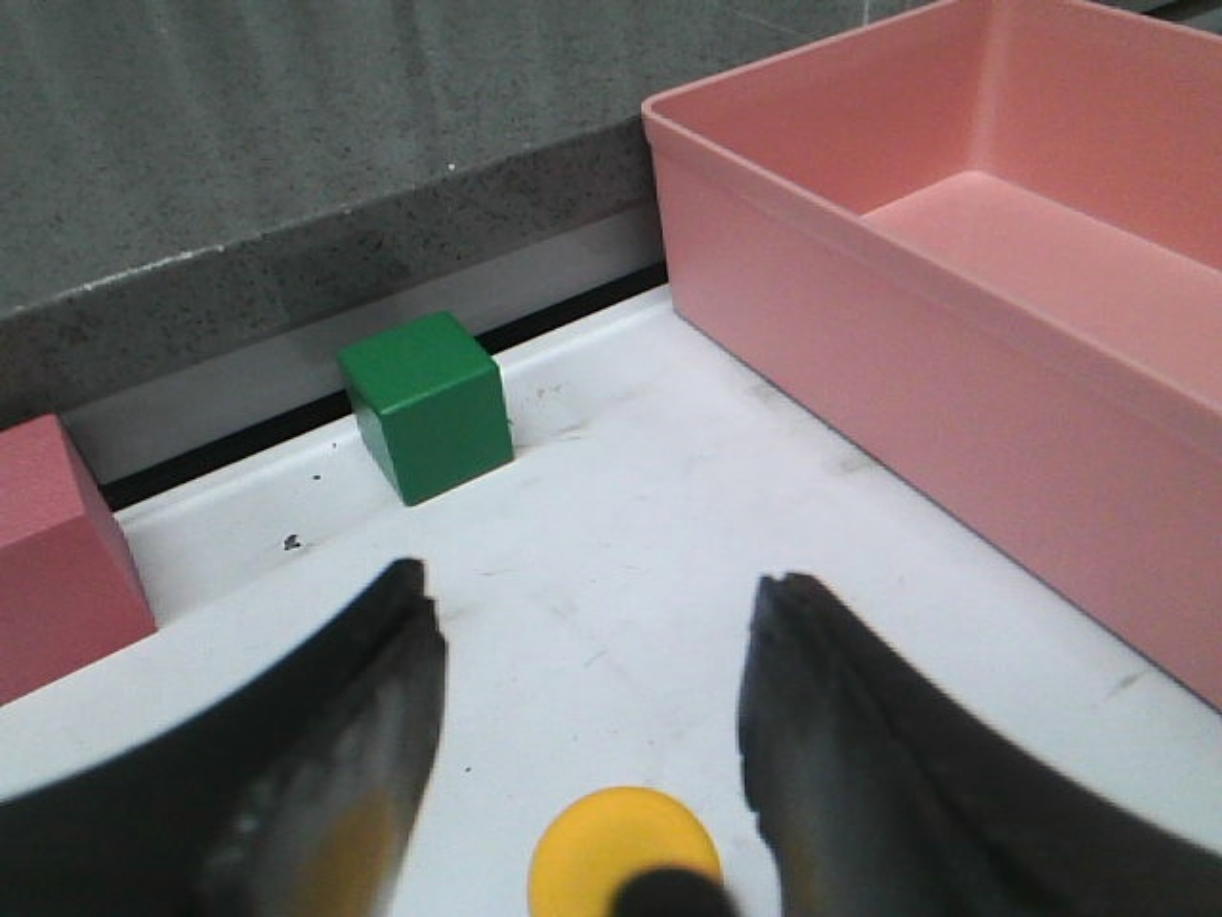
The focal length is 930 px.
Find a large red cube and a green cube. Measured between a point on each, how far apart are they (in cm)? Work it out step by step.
Large red cube: pixel (73, 606), depth ≈ 30.4 cm
Green cube: pixel (426, 396), depth ≈ 34.3 cm
Offset in the image plane ≈ 12.6 cm
Depth offset = 34.3 - 30.4 = 3.9 cm
Total distance = √(offset in the image plane² + depth offset²) = √(12.6² + 3.9²) = 13.2 cm
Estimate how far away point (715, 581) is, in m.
0.33
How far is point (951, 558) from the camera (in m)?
0.33
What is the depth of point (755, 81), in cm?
41.8
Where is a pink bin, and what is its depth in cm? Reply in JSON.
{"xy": [944, 214], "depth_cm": 51.0}
